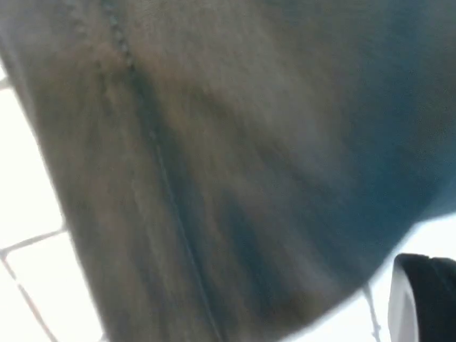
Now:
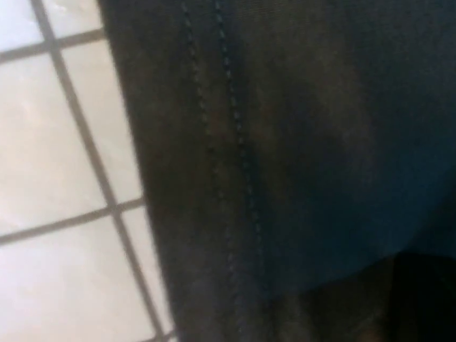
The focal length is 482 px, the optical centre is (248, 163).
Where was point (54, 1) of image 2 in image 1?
out of view
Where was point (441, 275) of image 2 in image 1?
on the gripper
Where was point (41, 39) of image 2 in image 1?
out of view
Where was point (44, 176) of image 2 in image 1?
out of view
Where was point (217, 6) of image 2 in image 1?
out of view
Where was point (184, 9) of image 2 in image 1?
out of view
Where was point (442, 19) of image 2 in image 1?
out of view
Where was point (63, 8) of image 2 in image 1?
out of view
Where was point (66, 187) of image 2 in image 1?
out of view
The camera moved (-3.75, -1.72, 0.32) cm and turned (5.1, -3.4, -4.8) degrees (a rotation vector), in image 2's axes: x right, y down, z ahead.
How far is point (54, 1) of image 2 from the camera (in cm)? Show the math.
Same point in image 1: out of view, so can't triangulate
Estimated depth ≈ 9.5 cm
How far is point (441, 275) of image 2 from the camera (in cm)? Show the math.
Same point in image 1: it moves with the camera, so can't triangulate
Estimated depth ≈ 10.3 cm
